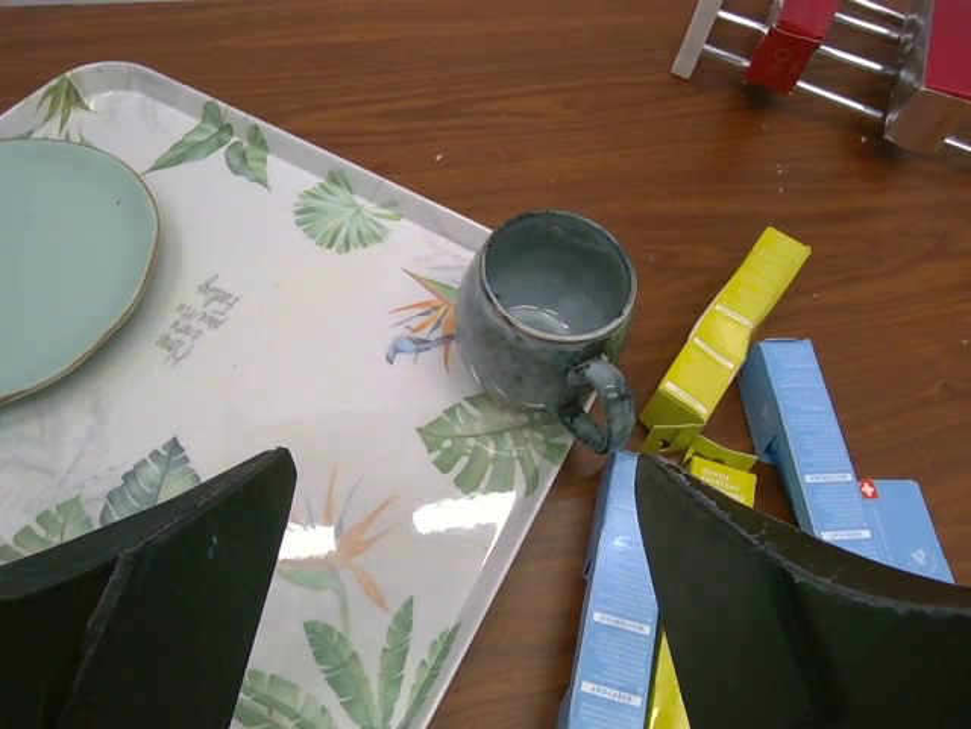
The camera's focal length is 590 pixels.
* **grip width for the grey mug:** 8.9 centimetres
* **distance the grey mug near (548,292) to the blue box near (877,520):** 21.8 centimetres
